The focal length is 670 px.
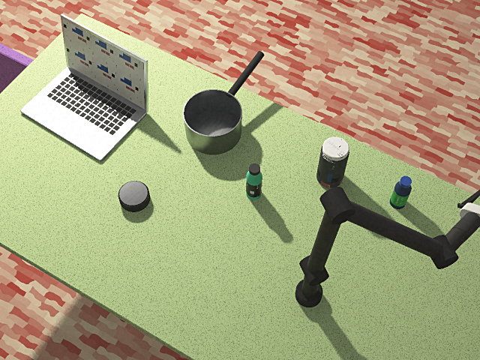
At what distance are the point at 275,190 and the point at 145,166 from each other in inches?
15.03

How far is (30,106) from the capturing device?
2028mm

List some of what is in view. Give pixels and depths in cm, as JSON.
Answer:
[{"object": "bottle", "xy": [253, 182], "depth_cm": 179.1}, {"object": "jar", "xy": [332, 162], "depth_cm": 177.7}]

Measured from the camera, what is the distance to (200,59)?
3.297 metres

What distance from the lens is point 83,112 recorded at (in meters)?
2.015

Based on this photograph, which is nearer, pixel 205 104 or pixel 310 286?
pixel 310 286

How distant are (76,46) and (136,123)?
29.6 centimetres

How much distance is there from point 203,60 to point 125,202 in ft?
5.287

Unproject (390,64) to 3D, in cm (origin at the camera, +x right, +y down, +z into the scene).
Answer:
(73.5, -56.2, 327.9)

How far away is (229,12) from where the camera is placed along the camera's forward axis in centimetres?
347.0

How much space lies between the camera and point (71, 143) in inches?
77.17

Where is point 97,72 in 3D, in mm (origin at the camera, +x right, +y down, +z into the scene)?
(-431, -326, 2034)

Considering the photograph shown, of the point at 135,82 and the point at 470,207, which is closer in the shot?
the point at 470,207

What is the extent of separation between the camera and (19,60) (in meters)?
2.633

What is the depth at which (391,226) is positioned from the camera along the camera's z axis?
54.42 inches

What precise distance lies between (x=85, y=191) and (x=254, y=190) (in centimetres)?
47.8

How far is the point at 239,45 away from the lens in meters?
3.347

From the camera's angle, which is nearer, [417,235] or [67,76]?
[417,235]
